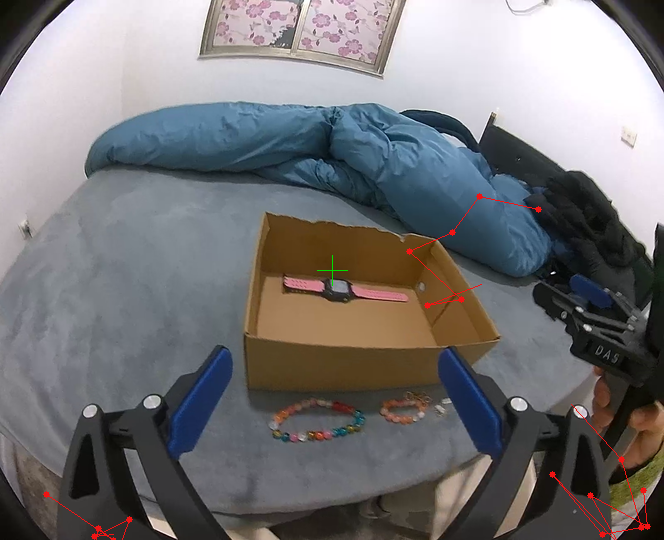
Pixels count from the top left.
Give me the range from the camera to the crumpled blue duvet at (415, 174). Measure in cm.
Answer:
Roughly 52.5 centimeters.
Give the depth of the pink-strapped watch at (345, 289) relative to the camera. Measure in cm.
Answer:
Roughly 40.7 centimeters.
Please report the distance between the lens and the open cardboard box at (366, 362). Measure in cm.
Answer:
Roughly 23.8 centimeters.
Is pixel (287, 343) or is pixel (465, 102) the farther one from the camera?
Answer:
Pixel (465, 102).
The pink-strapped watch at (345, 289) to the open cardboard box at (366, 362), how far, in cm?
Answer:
Roughly 18.1 centimeters.
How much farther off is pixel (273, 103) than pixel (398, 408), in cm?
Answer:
Roughly 114.5 centimeters.
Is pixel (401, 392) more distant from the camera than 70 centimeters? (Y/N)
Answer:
N.
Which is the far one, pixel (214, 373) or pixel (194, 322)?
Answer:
Pixel (194, 322).
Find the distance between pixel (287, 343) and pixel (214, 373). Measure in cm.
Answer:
Roughly 11.3 centimeters.
